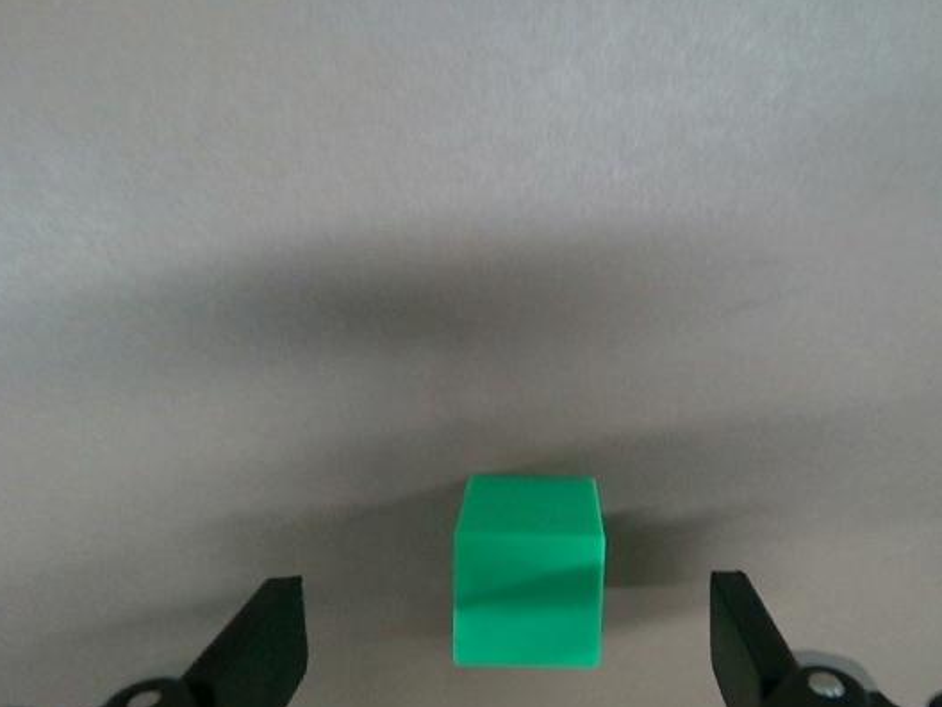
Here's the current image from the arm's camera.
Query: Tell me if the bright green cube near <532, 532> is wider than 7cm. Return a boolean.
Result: false
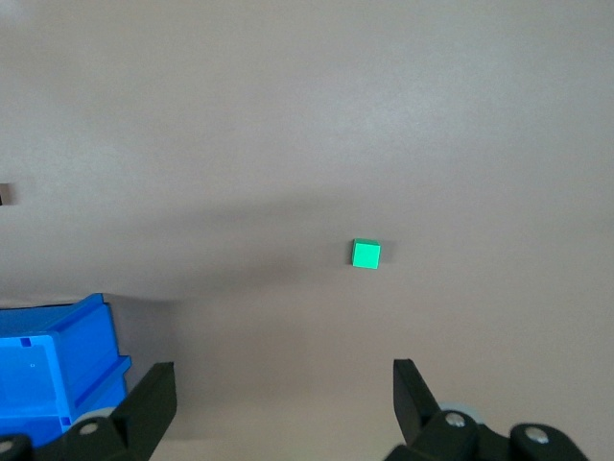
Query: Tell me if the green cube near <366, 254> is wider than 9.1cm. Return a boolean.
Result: false
